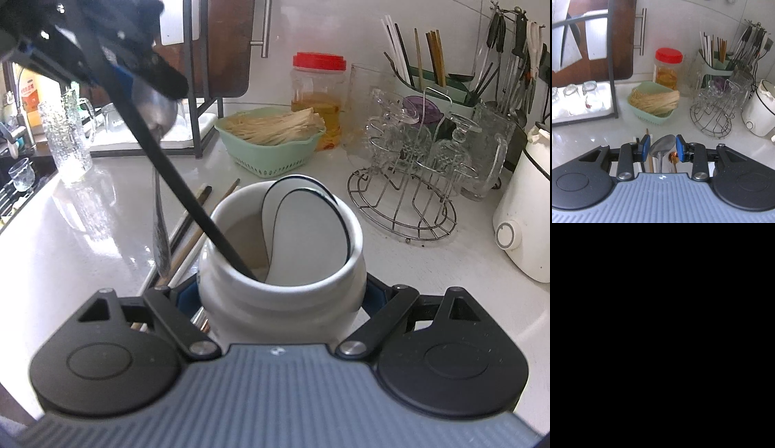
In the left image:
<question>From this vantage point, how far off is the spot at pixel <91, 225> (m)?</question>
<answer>0.265 metres.</answer>
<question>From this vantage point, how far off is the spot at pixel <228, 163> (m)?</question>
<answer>0.383 metres.</answer>
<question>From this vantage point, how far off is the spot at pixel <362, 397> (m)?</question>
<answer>0.040 metres.</answer>
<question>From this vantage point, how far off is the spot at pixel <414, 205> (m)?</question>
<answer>0.313 metres.</answer>
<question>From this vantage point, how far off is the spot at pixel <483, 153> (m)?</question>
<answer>0.265 metres.</answer>
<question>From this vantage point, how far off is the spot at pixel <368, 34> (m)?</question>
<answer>0.368 metres.</answer>
